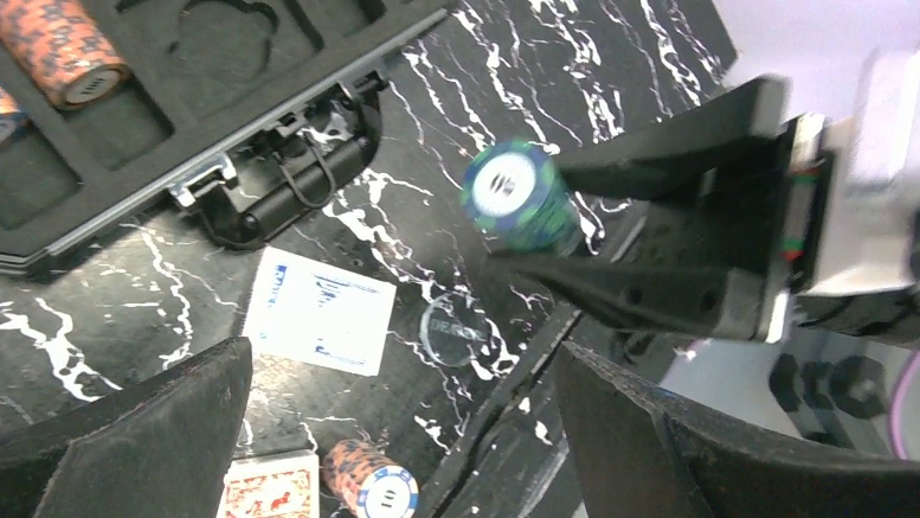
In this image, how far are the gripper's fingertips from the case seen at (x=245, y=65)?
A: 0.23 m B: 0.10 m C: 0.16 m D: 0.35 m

A

